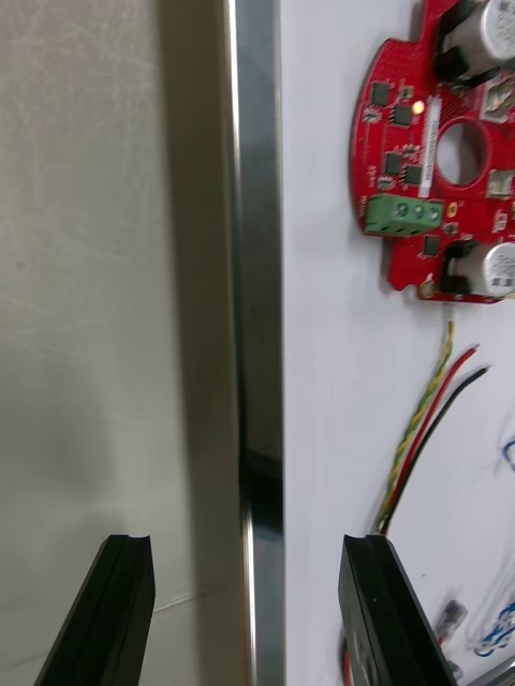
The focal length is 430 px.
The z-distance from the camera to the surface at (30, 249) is 0.097 meters.
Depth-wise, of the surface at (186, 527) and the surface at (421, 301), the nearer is the surface at (186, 527).
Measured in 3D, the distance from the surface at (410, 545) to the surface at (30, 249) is 0.184 meters.
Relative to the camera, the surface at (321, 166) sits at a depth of 0.123 meters.
